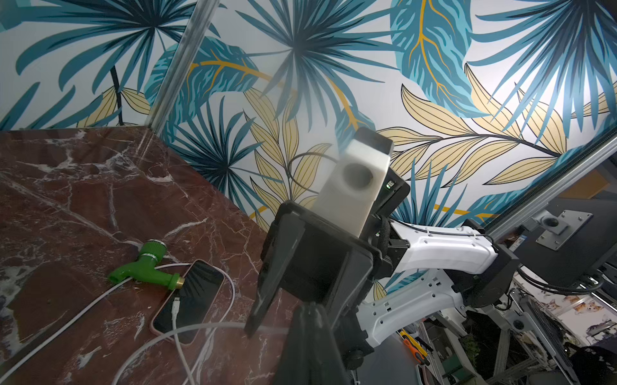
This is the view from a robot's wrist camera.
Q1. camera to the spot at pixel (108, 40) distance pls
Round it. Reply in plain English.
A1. 47 cm, roughly.

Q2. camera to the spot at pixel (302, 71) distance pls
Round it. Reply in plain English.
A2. 62 cm, roughly.

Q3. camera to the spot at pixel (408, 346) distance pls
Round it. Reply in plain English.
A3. 76 cm, roughly.

